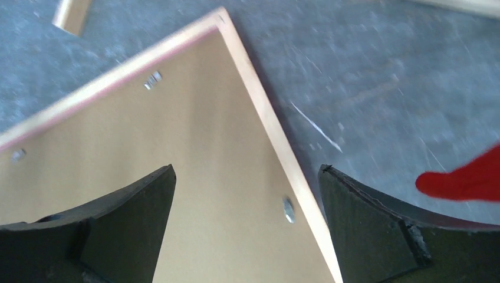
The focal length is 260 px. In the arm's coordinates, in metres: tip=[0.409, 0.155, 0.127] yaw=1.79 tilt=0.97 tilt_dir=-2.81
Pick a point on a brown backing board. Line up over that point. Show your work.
Brown backing board: pixel (122, 129)
Going straight down, the gripper lands at: (266, 167)
Error right in the picture ≈ -0.169 m
Error up in the picture ≈ 0.044 m
Picture right, in the arm's axes = (cos(yaw), sin(yaw)) = (cos(1.79), sin(1.79)) = (-0.217, 0.976)
Picture up, in the arm's axes = (-sin(yaw), cos(yaw)) = (-0.976, -0.217)
Move = error right × picture right + error up × picture up = -0.169 × (-0.217, 0.976) + 0.044 × (-0.976, -0.217) = (-0.006, -0.174) m
Target = tip + move = (0.409, 0.155) + (-0.006, -0.174) = (0.403, -0.019) m
Distance to move = √((-0.006)² + (-0.174)²) = 0.174 m
Already lined up (within 0.02 m)? 0.174 ≥ 0.02, so no
